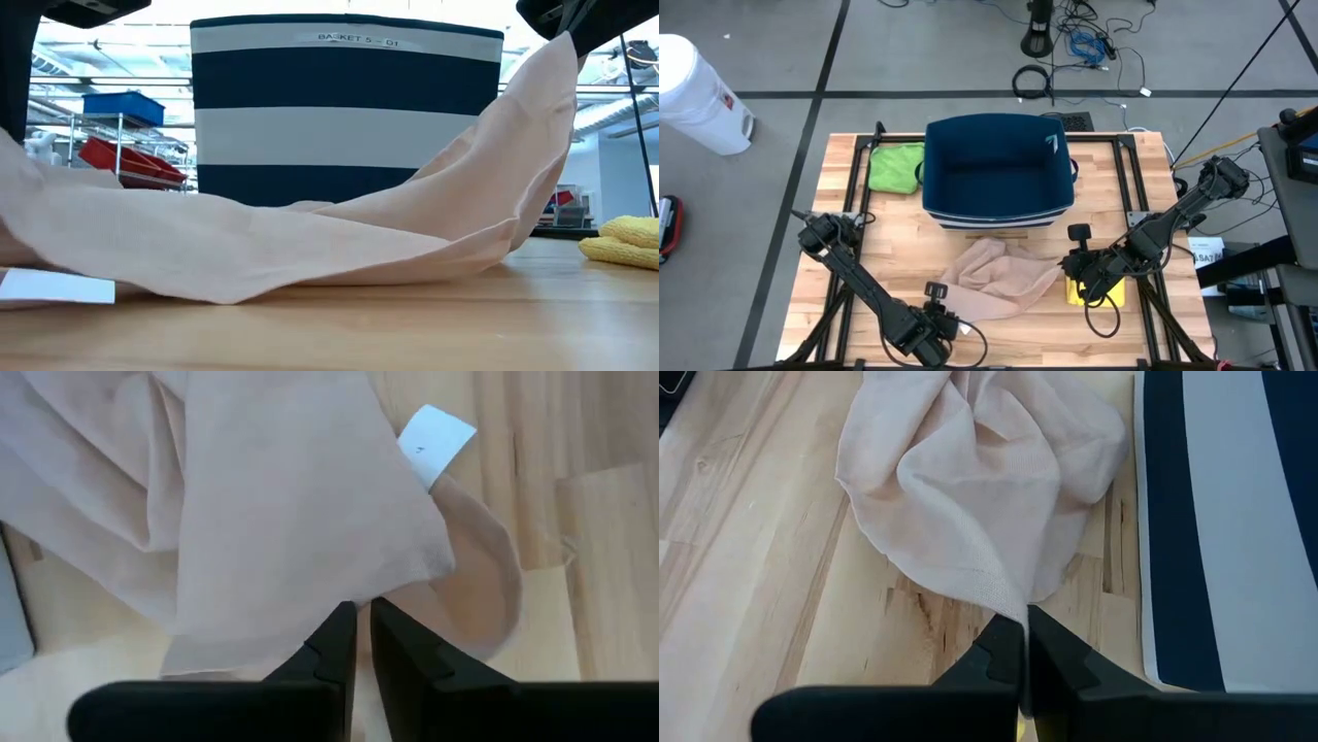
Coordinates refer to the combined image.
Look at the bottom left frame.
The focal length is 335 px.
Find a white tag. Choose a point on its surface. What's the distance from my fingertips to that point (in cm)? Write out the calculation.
Where the fingertips would meet: at (363, 619), depth: about 11.0 cm
White tag: at (438, 443), depth: about 14.6 cm
Ahead = object depth - fingertip depth = 14.6 - 11.0 = 3.6 cm
Right of the fingertips: about 3.6 cm
Down from the fingertips: about -7.0 cm
Straight-line distance = sqrt(ahead^2 + right^2 + down^2) = sqrt(3.6^2 + 3.6^2 + (-7.0)^2) = 8.7 cm
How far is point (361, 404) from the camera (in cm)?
15.0
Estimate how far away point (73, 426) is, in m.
0.179
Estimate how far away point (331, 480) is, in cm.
14.9
